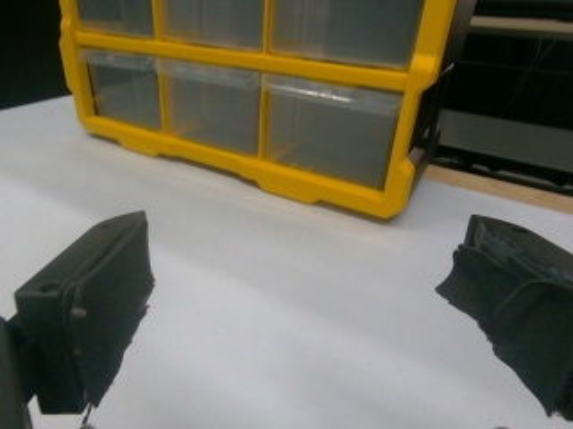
### At what distance from the camera does the cabinet at pixel (262, 99) appear?
[1] 48.4 centimetres
[2] 69.7 centimetres
[3] 33.6 centimetres
[3]

### Which is further into the scene, the spot at (505, 285) or the spot at (359, 79)?
[1] the spot at (505, 285)
[2] the spot at (359, 79)
[2]

### Does the camera see the spot at (190, 68) at a greater distance than the spot at (405, 149)?
[1] Yes
[2] No
[1]

### Need depth of the spot at (255, 360) from the camera.
[1] 20.2 centimetres
[2] 62.8 centimetres
[3] 35.6 centimetres
[1]

